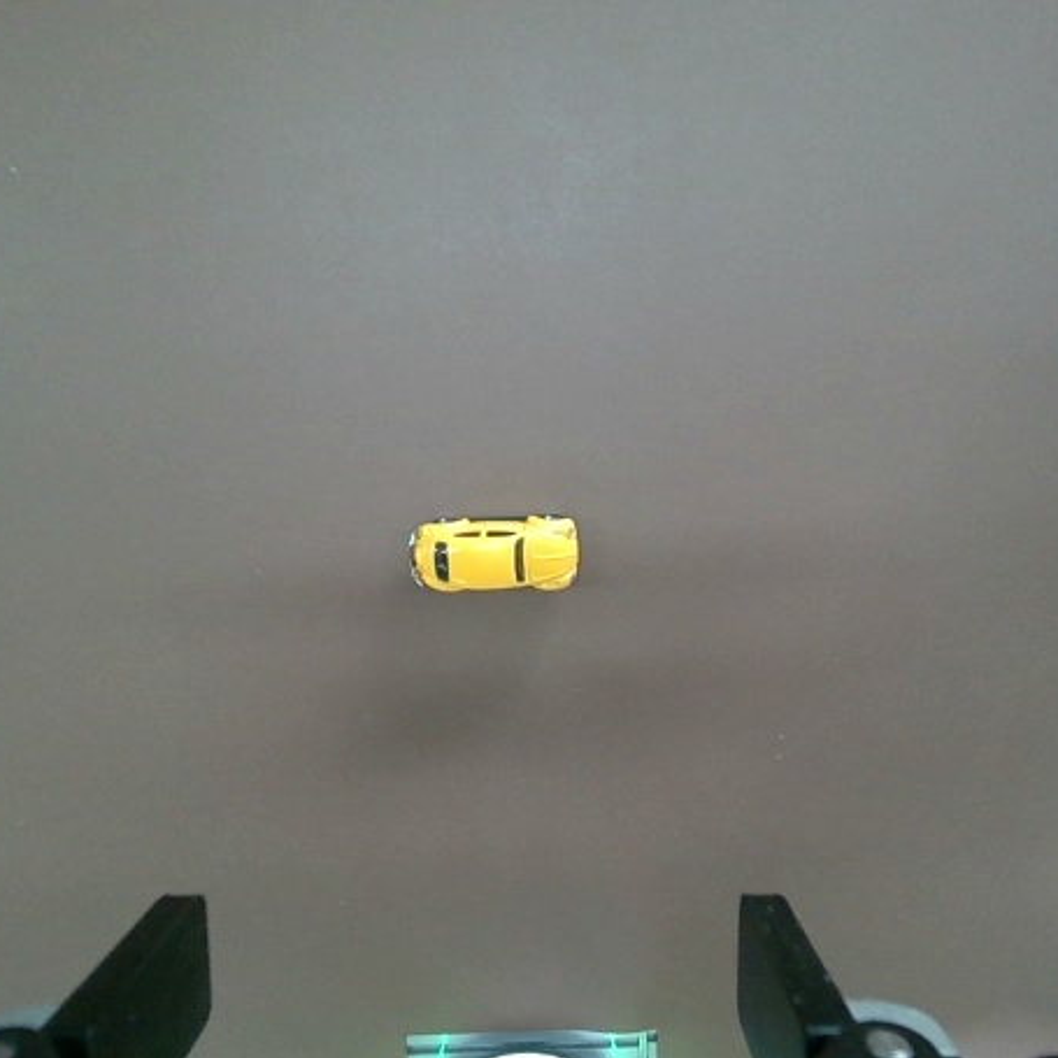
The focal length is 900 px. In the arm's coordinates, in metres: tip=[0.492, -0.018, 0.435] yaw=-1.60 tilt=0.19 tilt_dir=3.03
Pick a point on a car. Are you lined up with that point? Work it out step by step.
Car: pixel (494, 554)
Where the gripper would land: (525, 479)
Error right in the image ≈ -0.021 m
Error up in the image ≈ -0.042 m
Image right, in the arm's axes = (cos(yaw), sin(yaw)) = (cos(-1.60), sin(-1.60)) = (-0.029, -1.000)
Image up, in the arm's axes = (-sin(yaw), cos(yaw)) = (1.000, -0.029)
Move = error right × image right + error up × image up = -0.021 × (-0.029, -1.000) + (-0.042) × (1.000, -0.029) = (-0.041, 0.022) m
Target = tip + move = (0.492, -0.018) + (-0.041, 0.022) = (0.451, 0.004) m
Length of the move = √((-0.041)² + 0.022²) = 0.047 m
Lined up (within 0.02 m)? 0.047 ≥ 0.02, so no
